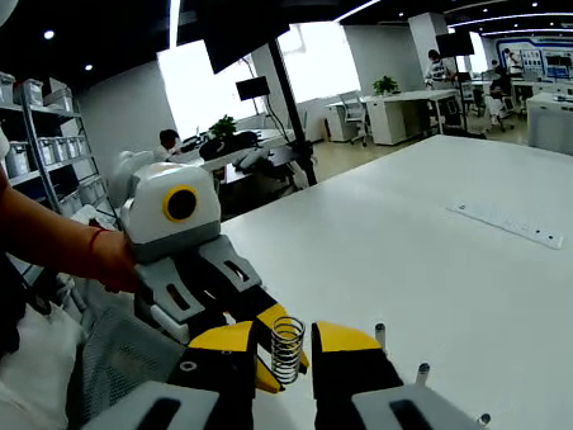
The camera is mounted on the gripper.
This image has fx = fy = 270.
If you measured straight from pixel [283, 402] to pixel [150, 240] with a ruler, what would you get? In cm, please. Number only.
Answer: 24.2
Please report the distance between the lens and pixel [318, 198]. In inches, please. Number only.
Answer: 31.3
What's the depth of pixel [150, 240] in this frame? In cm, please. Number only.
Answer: 17.3
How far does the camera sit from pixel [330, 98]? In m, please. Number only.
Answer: 4.922
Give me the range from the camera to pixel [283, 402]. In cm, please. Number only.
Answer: 26.2
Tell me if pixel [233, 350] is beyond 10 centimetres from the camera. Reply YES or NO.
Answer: NO
